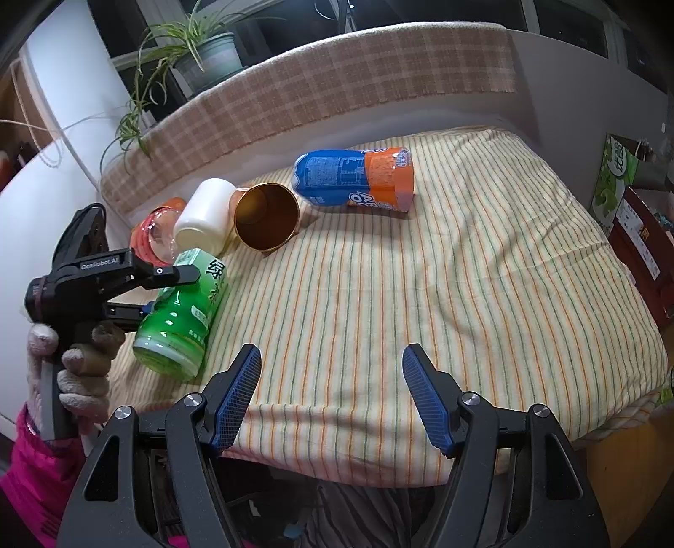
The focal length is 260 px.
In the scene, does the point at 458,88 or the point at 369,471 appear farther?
the point at 458,88

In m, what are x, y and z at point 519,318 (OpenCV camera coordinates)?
(0.128, 0.026, 0.142)

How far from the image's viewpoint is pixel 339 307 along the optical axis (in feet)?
0.67

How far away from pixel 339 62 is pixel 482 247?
32.9cm

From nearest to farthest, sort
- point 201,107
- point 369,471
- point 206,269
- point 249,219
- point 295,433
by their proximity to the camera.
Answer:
point 369,471 → point 295,433 → point 206,269 → point 249,219 → point 201,107

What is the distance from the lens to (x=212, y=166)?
43.0 cm

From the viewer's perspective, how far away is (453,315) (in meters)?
0.17

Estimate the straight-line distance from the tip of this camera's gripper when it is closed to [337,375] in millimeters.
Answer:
48

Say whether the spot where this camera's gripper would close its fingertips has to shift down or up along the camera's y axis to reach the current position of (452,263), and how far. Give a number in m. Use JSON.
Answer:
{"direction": "up", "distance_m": 0.050}

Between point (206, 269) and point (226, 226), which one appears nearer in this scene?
point (206, 269)

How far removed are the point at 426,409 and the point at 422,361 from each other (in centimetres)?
2.0

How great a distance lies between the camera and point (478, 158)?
0.26m

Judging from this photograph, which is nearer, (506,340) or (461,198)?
(506,340)

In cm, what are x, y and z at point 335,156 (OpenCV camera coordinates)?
(0.3, -12.5, 24.1)

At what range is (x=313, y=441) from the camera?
14.2cm

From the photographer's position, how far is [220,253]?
0.31 meters

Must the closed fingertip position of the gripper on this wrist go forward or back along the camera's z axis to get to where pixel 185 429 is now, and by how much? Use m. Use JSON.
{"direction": "back", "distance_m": 0.073}

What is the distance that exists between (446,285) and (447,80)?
0.34 m

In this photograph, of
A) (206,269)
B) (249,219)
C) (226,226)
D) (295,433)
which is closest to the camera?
(295,433)

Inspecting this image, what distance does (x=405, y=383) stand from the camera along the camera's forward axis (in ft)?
0.49

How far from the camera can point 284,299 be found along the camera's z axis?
0.23 m

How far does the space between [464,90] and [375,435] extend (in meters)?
0.46

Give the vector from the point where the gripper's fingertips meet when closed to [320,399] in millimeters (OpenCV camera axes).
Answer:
(-9, 43, 32)

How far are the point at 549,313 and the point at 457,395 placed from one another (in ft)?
0.42

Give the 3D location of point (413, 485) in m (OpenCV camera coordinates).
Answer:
(0.049, 0.126, 0.116)

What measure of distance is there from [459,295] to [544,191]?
0.592 feet

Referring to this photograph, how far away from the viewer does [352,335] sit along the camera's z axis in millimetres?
184
